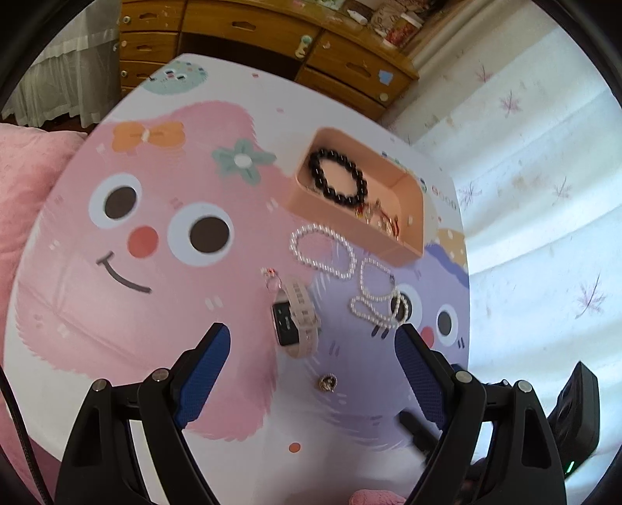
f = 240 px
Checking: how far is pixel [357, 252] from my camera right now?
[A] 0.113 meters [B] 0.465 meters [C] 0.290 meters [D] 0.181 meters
[C] 0.290 meters
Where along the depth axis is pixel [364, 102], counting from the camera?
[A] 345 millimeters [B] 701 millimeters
[B] 701 millimeters
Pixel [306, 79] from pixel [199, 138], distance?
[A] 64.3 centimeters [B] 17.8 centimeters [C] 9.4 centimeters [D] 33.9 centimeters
[A] 64.3 centimeters
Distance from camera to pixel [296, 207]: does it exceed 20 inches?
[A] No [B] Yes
[A] No
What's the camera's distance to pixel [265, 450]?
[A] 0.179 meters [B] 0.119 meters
[A] 0.179 meters
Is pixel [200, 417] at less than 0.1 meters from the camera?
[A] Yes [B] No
[B] No
